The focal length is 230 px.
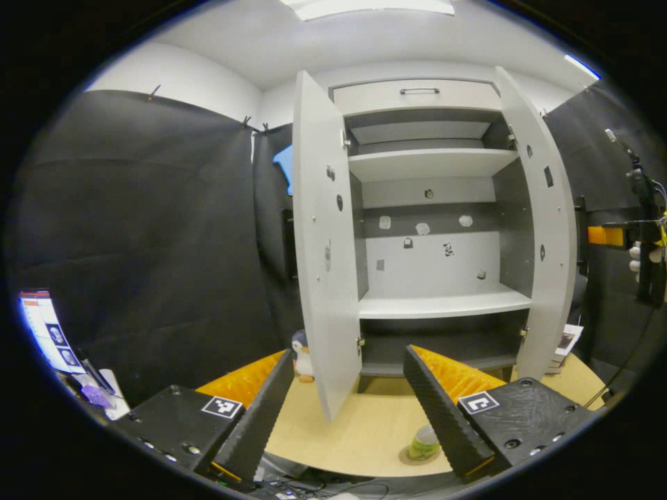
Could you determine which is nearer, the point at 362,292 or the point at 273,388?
the point at 273,388

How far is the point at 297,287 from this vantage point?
1.130m

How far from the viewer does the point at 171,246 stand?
710mm

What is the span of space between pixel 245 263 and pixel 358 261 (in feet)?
2.207

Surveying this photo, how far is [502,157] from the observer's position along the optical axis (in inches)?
16.23

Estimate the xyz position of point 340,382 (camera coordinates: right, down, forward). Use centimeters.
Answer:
(0.9, 29.9, 37.0)

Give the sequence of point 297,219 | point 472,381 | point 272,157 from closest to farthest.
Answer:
point 472,381 → point 297,219 → point 272,157

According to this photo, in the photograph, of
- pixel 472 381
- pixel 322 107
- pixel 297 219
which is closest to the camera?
pixel 472 381

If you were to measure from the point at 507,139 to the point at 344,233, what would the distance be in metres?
0.530

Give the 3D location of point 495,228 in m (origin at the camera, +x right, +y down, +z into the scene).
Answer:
(0.556, -0.089, 0.615)

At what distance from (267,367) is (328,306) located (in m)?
0.232

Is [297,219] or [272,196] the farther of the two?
[272,196]

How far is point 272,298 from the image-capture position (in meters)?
1.163

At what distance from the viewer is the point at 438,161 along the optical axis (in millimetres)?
514

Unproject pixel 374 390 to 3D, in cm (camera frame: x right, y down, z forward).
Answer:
(12.1, 50.4, 56.1)

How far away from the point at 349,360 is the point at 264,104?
6.533ft

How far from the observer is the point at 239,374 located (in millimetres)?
103

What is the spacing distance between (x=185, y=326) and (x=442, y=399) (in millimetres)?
1000

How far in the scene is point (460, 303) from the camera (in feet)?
1.636

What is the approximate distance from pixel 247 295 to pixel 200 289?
0.275m

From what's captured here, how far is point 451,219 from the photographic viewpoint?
66.5 cm

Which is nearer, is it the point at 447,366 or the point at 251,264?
the point at 447,366

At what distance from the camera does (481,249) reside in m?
0.639
